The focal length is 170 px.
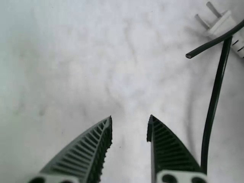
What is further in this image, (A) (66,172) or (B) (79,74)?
(B) (79,74)

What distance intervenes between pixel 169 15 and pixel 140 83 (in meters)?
0.058

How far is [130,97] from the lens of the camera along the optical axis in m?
0.143

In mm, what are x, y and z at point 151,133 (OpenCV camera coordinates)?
(21, 29, 111)

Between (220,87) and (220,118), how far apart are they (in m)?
0.024

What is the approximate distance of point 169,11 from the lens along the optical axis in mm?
137

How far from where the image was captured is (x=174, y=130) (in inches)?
5.54

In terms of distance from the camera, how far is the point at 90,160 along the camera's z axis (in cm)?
8.7

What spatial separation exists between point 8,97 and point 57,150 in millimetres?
66

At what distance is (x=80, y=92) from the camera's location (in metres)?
0.149

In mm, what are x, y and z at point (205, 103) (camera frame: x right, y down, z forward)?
(69, 11, 137)

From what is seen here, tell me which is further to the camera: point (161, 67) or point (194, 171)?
point (161, 67)

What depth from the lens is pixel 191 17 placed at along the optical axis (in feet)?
0.441

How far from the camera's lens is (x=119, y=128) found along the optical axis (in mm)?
146

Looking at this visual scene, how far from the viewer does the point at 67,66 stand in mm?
150

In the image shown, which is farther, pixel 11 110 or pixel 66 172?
pixel 11 110

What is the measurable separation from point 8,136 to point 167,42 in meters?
0.162

